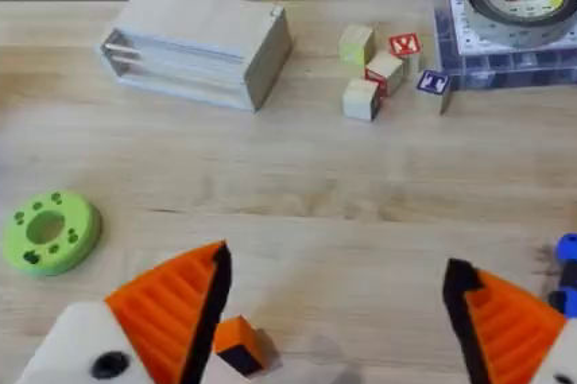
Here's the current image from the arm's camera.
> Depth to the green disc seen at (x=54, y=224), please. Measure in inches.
around 19.5 inches
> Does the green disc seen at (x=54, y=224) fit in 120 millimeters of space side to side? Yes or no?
yes
